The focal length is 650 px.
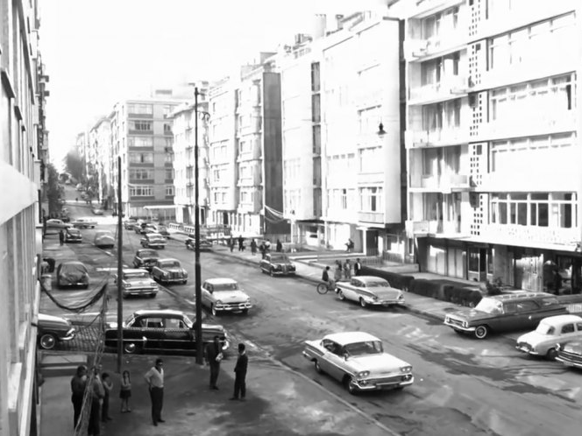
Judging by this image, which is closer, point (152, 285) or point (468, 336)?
point (468, 336)

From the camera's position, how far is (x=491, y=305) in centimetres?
2489

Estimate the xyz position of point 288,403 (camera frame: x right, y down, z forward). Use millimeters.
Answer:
(-57, 4836, 16937)

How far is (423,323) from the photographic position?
27.4 meters

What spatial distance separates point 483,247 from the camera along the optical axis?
126ft

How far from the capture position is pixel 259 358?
2187 cm

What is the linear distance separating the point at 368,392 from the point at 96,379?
7.21 meters

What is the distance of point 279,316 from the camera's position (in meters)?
29.0

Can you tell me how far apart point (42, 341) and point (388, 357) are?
38.0ft

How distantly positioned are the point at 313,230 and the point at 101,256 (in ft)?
64.4

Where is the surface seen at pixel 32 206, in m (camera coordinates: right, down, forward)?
(-6.67, -0.31, 16.75)

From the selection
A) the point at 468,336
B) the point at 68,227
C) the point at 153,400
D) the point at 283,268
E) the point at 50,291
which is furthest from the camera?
the point at 68,227

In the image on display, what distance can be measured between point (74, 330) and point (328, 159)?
36.6 m

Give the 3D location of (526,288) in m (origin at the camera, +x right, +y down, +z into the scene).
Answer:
(12.70, 3.81, 35.08)

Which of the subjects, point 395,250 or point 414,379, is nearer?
point 414,379

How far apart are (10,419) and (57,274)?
107 feet

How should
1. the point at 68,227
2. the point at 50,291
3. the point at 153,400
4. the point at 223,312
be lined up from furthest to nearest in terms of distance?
the point at 68,227 > the point at 50,291 > the point at 223,312 > the point at 153,400

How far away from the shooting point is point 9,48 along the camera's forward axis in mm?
7565

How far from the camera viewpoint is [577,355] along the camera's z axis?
1930cm

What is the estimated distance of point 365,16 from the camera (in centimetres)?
5428

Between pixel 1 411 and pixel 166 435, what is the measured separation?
995 cm

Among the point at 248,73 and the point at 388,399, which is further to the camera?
the point at 248,73

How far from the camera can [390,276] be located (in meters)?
36.9
